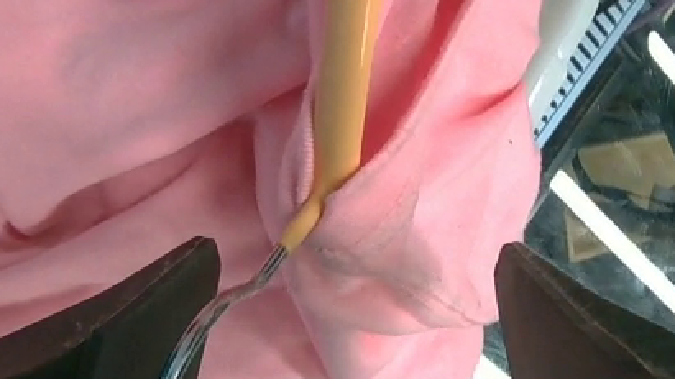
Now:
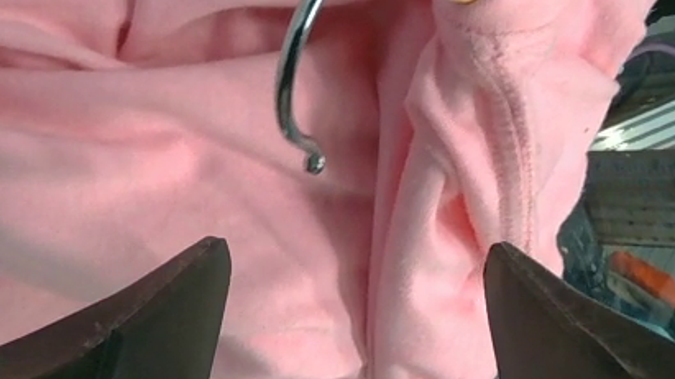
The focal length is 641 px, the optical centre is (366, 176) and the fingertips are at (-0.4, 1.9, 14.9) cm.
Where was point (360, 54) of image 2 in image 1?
[242, 163]
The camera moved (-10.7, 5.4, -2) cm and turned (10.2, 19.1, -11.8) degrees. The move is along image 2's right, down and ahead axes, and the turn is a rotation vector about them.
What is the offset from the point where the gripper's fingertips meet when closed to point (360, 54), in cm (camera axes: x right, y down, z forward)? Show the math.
Same point in image 1: (242, 163)
Lens distortion: small
Corrected for the turn = (242, 163) rotated by (-10.2, -19.1, 11.8) degrees = (-12, 231)
Disparity in x = -12 - 360 = -372 px
Pixels from centre = -12 - 366 = -378 px
Depth = (focal length * move right - pixels from centre * move ahead) / disparity = (641 * (-10.7) - (-378) * (-2)) / (-372) = (-6858.7 - 756) / (-372) = -7614.7 / (-372) = 20.5 cm
Right of the camera = (x - centre x) * depth / focal length = (360 - 366) * 20.5 / 641 = -0.2 cm
Down from the camera = (y - centre y) * depth / focal length = (54 - 176) * 20.5 / 641 = -3.9 cm
Offset = (right, down, depth) - fingertips = (-0.2, -3.9, 20.5) - (-0.4, 1.9, 14.9) = (0.2, -5.8, 5.6) cm
Is that point where the fingertips would close? no
